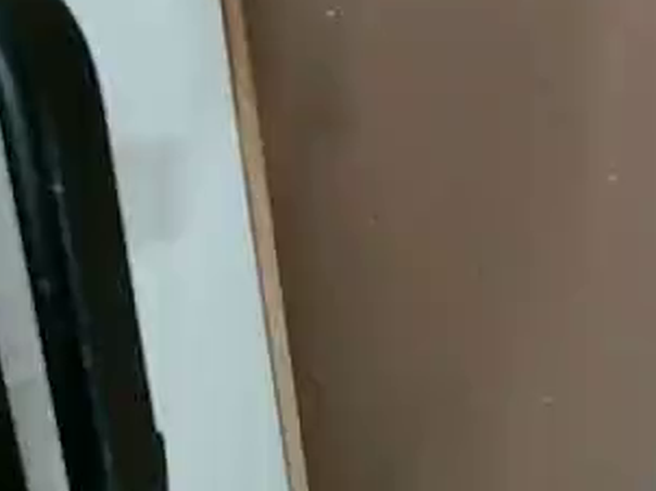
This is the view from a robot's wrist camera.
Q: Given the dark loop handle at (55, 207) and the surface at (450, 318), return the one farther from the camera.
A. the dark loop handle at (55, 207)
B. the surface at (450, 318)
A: B. the surface at (450, 318)
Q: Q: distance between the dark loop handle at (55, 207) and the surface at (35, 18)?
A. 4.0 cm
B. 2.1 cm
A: B. 2.1 cm
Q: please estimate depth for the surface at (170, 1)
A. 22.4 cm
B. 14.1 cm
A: A. 22.4 cm
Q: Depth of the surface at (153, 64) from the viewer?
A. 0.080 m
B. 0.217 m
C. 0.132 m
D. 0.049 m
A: B. 0.217 m
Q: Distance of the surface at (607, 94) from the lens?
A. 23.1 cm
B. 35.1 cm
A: A. 23.1 cm
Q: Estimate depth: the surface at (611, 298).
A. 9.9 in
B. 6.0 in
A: A. 9.9 in
